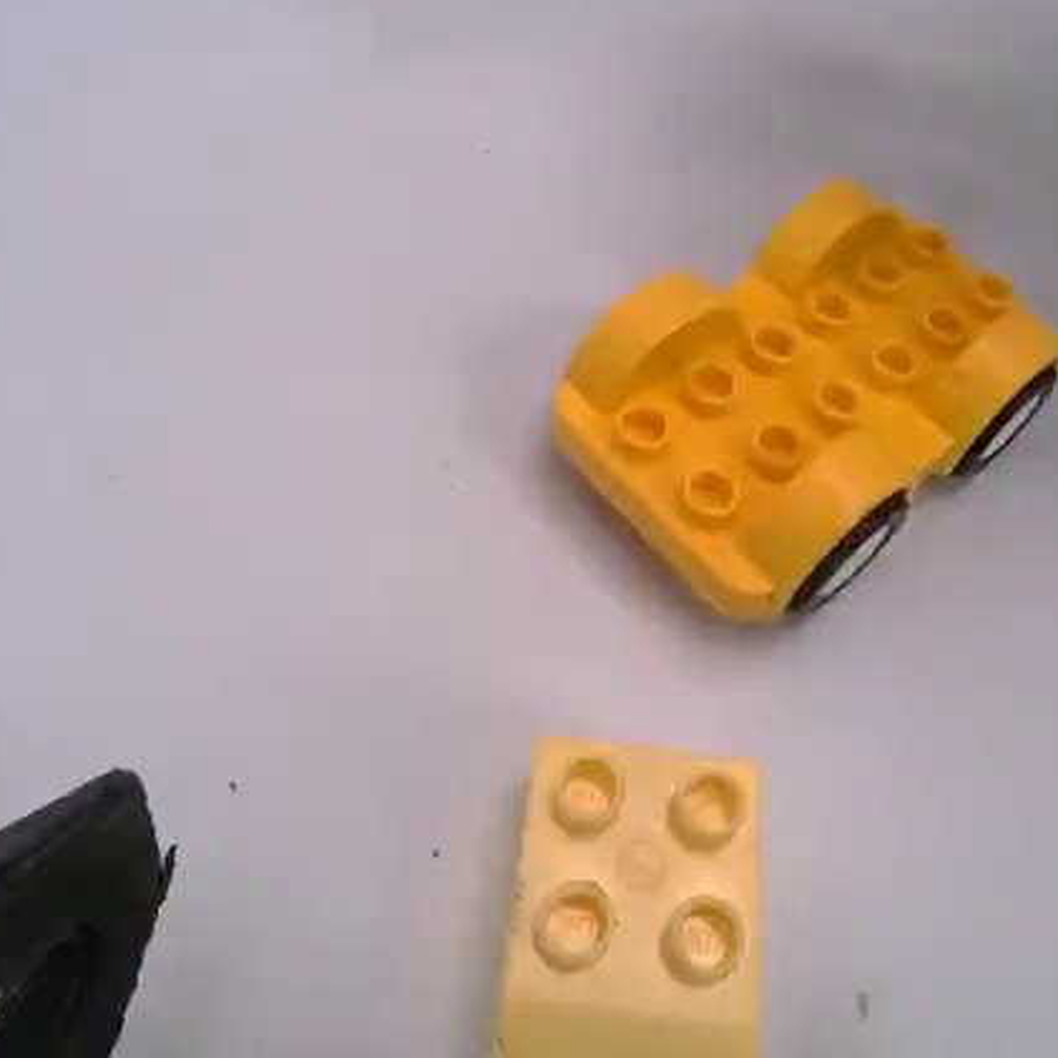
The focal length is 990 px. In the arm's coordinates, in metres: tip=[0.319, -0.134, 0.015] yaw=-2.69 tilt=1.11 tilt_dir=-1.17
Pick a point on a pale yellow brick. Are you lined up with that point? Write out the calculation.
Pale yellow brick: pixel (637, 870)
Where the gripper would land, going straight down: (613, 907)
Offset right in the image ≈ 0.004 m
Offset up in the image ≈ 0.005 m
Image right, in the arm's axes = (cos(yaw), sin(yaw)) = (cos(-2.69), sin(-2.69)) = (-0.900, -0.436)
Image up, in the arm's axes = (-sin(yaw), cos(yaw)) = (0.436, -0.900)
Move = offset right · image right + offset up · image up = 0.004 · (-0.900, -0.436) + 0.005 · (0.436, -0.900) = (-0.001, -0.006) m
Target = tip + move = (0.319, -0.134) + (-0.001, -0.006) = (0.318, -0.140) m
Distance to move = √((-0.001)² + (-0.006)²) = 0.006 m
Lined up (within 0.02 m)? 0.006 < 0.02, so yes
